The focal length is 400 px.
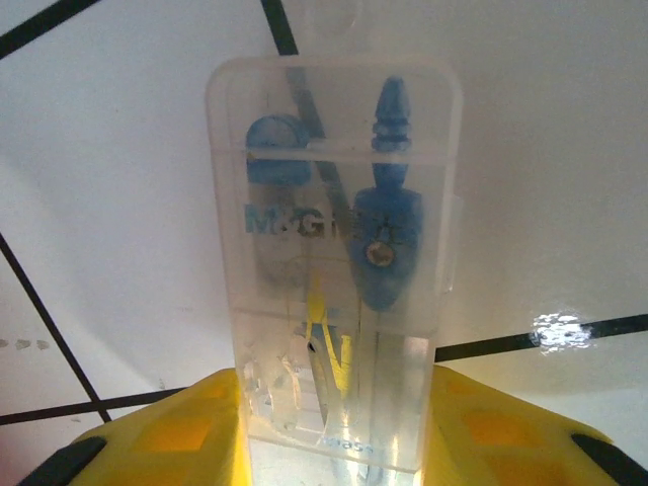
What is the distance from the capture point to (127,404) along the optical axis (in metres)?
0.127

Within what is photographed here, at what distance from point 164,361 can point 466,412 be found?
0.279 feet

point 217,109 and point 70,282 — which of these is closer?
point 217,109

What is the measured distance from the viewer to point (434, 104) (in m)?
0.075

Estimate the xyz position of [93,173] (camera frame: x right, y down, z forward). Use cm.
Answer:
(-5.8, -1.8, 9.9)

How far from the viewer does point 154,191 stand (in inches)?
3.82

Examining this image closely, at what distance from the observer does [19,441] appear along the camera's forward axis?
0.148m

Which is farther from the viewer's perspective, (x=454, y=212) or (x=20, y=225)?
(x=20, y=225)

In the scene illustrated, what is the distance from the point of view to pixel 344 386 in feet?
0.294

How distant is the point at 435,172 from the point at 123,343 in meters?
0.100

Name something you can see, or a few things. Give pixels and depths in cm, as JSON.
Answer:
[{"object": "compass case", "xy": [334, 203], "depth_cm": 8.0}]

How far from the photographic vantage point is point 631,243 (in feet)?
0.253

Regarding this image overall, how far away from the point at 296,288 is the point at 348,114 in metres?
0.037

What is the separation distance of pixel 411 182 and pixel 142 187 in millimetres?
64

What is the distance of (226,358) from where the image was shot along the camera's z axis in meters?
0.110

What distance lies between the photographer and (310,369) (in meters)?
0.090

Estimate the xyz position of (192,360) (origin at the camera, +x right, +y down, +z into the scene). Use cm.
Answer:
(-3.7, 3.2, 11.4)
